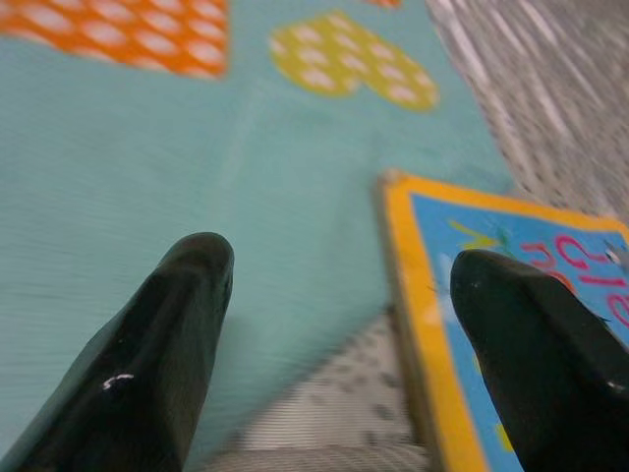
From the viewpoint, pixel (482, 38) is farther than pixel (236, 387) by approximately 11 inches.
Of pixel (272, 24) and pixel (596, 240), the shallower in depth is pixel (596, 240).
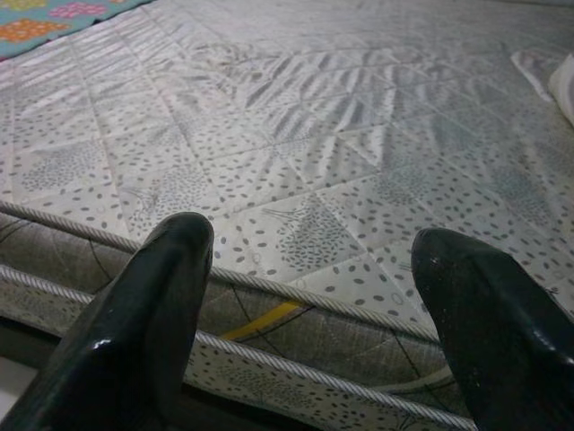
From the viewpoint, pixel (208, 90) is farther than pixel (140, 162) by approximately 6 inches.
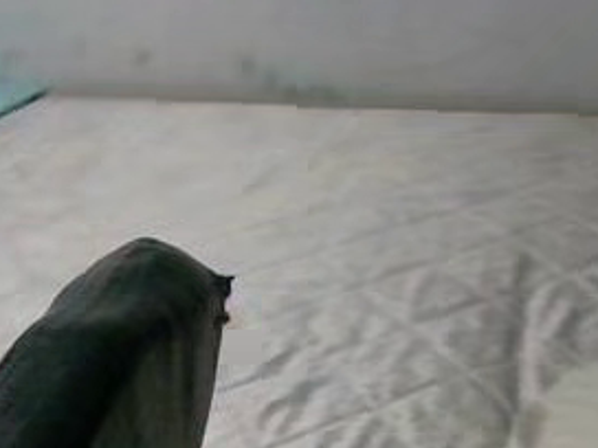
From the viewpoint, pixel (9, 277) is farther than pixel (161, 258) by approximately 36 inches.
